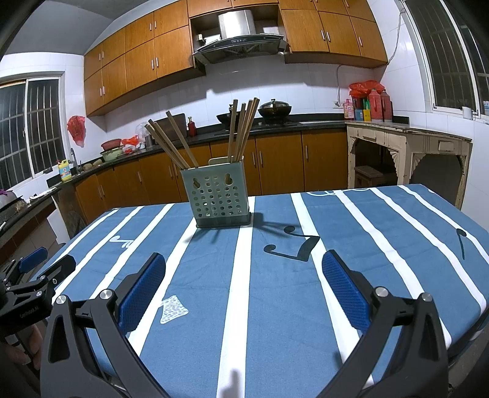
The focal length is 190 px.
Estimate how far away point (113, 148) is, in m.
1.89
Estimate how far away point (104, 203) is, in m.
1.52
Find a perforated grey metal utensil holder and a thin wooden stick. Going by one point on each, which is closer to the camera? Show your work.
Perforated grey metal utensil holder: at (218, 203), depth ≈ 40.4 cm
Thin wooden stick: at (231, 130), depth ≈ 31.6 cm
Compare the depths: 31.6 < 40.4
Closer: thin wooden stick
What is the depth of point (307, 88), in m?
1.71
